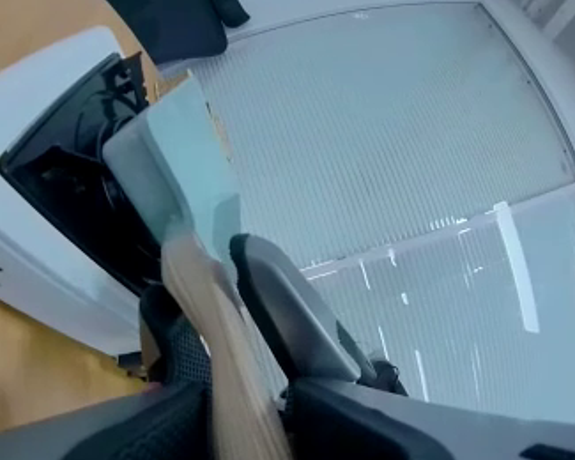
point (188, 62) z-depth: 105.9 cm
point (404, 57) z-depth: 106.0 cm
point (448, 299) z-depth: 85.5 cm
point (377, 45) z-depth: 107.6 cm
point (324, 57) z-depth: 106.1 cm
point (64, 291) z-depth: 10.4 cm
